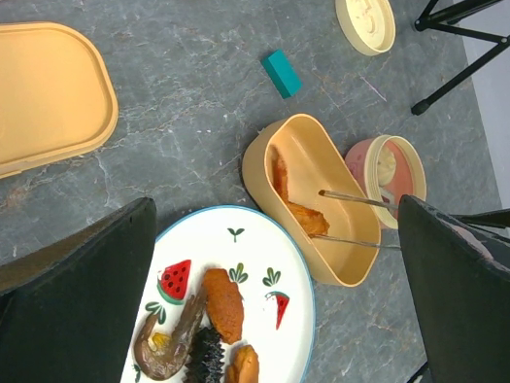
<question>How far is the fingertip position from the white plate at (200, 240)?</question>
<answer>I'd put it at 23.1 centimetres.</answer>
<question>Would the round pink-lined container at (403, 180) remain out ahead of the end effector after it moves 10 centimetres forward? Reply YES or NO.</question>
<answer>YES</answer>
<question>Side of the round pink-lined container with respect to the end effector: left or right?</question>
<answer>That's right.</answer>
